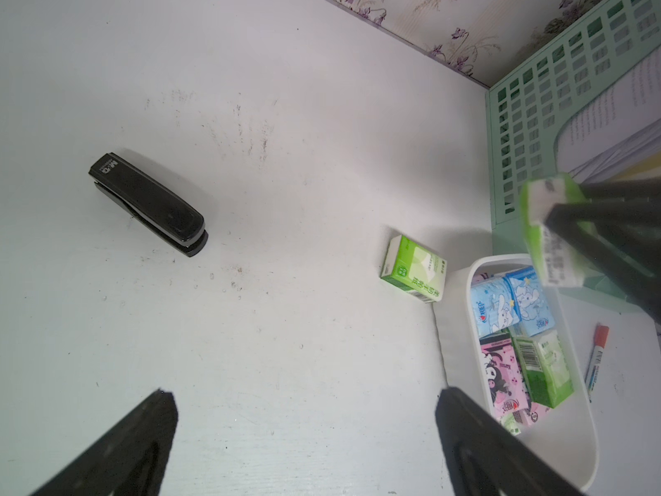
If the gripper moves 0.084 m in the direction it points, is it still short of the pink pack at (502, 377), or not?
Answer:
yep
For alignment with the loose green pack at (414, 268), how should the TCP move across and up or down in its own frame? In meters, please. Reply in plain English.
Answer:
To center the loose green pack at (414, 268) on the tool axis, the gripper moves 0.126 m right and 0.085 m down.
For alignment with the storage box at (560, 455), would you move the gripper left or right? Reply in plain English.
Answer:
Right, no doubt.
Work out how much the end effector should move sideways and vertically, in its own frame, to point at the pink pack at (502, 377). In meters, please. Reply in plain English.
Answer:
Aligning the claw with the pink pack at (502, 377) in the gripper's own frame takes 0.210 m right and 0.168 m down.
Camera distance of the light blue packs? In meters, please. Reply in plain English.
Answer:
The camera is 0.332 m from the light blue packs.
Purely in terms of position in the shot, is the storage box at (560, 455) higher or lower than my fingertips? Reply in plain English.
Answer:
The storage box at (560, 455) is lower in the shot.
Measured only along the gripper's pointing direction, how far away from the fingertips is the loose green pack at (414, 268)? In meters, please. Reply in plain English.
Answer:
0.220 m or so.
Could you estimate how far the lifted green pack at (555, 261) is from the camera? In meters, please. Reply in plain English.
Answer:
Approximately 0.197 m.
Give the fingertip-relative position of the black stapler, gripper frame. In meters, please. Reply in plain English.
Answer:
The fingertips need to go 0.133 m left, 0.009 m up and 0.160 m forward.
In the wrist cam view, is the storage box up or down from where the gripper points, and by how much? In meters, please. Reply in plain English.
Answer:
I'd say 0.286 m down.
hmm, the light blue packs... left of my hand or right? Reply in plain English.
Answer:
I'm going with right.
